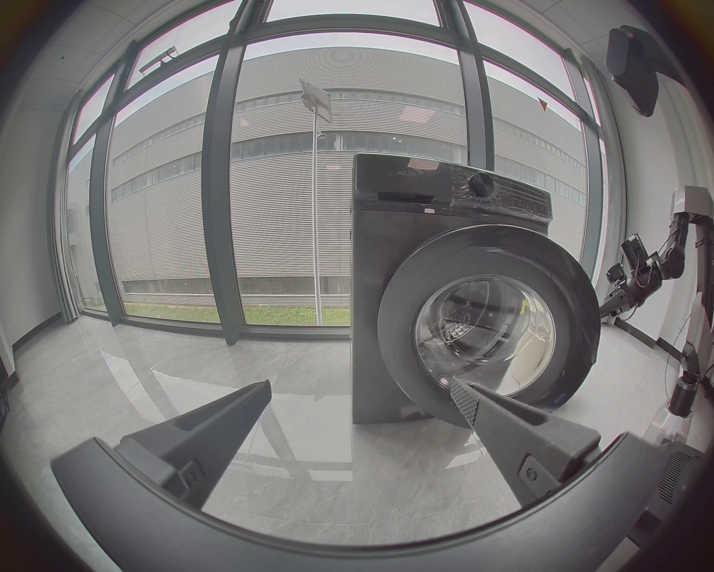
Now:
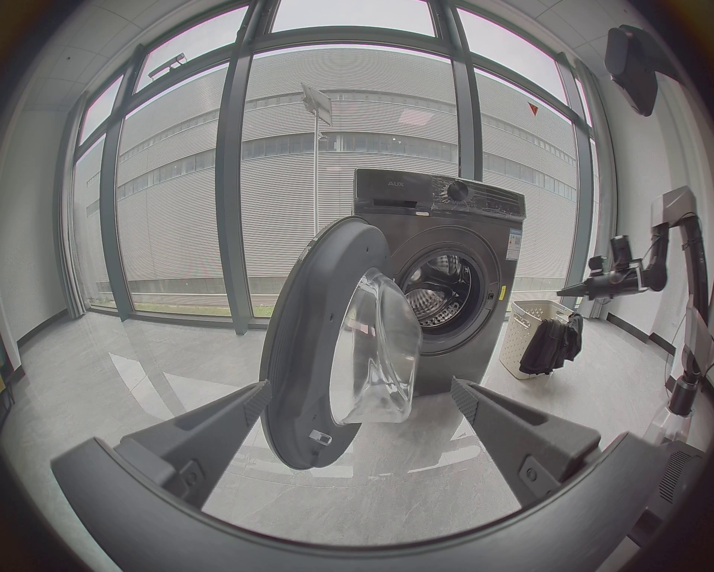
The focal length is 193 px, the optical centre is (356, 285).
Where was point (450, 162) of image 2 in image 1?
[459, 157]
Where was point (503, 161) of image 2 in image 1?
[514, 157]
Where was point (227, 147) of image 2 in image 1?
[214, 144]
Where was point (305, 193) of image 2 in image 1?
[304, 191]
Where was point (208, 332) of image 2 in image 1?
[199, 340]
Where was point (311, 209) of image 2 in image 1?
[309, 207]
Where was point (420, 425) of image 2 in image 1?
[427, 453]
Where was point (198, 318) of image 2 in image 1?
[189, 324]
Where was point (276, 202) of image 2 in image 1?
[268, 200]
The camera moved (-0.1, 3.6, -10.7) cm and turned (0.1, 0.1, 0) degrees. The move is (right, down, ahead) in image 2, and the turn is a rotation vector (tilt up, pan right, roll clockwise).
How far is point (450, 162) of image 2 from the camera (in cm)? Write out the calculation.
Same point in image 1: (459, 157)
Lens distortion: too large to triangulate
Depth by eye ~ 101.3 cm
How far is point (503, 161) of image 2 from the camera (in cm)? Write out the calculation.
Same point in image 1: (514, 157)
Lens distortion: too large to triangulate
Depth by eye ~ 95.5 cm
